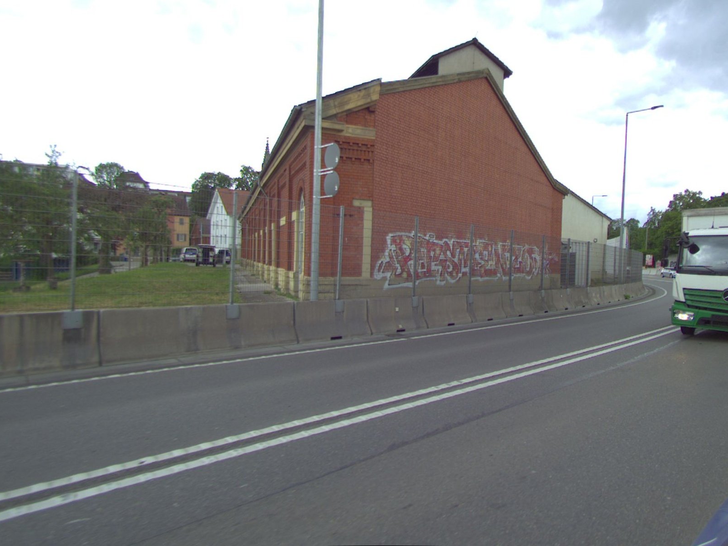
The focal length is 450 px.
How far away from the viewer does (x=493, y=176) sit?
17839 millimetres

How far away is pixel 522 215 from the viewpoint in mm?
19989

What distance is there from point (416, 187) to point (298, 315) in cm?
640

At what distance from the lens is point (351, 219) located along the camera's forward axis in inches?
492

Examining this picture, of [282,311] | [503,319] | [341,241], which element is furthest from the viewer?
[503,319]

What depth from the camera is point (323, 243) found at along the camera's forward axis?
39.7 ft

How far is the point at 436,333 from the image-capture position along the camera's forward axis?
10.8 meters

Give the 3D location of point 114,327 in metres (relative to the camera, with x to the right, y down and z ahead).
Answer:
(-4.00, 0.85, 7.47)

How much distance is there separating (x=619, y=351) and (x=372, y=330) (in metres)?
5.22

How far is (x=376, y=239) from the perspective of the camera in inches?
505

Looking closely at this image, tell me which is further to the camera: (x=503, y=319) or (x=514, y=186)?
(x=514, y=186)

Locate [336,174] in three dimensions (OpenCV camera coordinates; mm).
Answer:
(-721, -2577, 12278)

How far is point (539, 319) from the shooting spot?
1388 centimetres

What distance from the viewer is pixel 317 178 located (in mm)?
10949

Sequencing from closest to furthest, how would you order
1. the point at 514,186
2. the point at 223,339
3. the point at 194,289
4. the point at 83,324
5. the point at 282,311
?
the point at 83,324, the point at 223,339, the point at 282,311, the point at 194,289, the point at 514,186

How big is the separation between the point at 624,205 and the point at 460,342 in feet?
83.0

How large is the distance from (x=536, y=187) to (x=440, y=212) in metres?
8.33

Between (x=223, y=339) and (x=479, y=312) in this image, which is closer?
(x=223, y=339)

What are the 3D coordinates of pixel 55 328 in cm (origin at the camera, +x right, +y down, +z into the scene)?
(-460, 80, 700)

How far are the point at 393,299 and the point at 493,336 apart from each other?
261 centimetres

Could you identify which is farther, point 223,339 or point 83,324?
point 223,339

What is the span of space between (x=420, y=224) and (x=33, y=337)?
33.8 ft

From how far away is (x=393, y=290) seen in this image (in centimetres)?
1341
